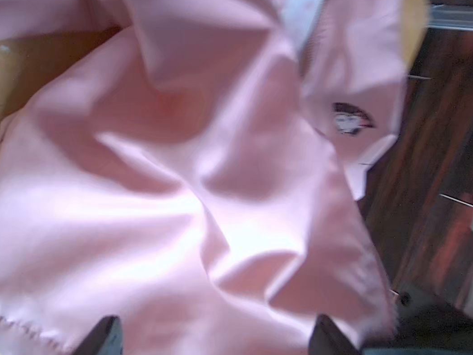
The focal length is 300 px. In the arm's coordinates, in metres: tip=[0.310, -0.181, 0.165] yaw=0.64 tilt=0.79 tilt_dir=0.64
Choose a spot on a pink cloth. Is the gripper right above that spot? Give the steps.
Pink cloth: pixel (173, 186)
Where the gripper would land: (95, 224)
Offset right in the image ≈ 0.030 m
Offset up in the image ≈ 0.015 m
Image right, in the arm's axes = (cos(yaw), sin(yaw)) = (cos(0.64), sin(0.64)) = (0.802, 0.597)
Image up, in the arm's axes = (-sin(yaw), cos(yaw)) = (-0.597, 0.802)
Move = offset right · image right + offset up · image up = 0.030 · (0.802, 0.597) + 0.015 · (-0.597, 0.802) = (0.015, 0.030) m
Target = tip + move = (0.310, -0.181) + (0.015, 0.030) = (0.325, -0.151) m
Length of the move = √(0.015² + 0.030²) = 0.034 m
Lined up (within 0.02 m)? 0.034 ≥ 0.02, so no
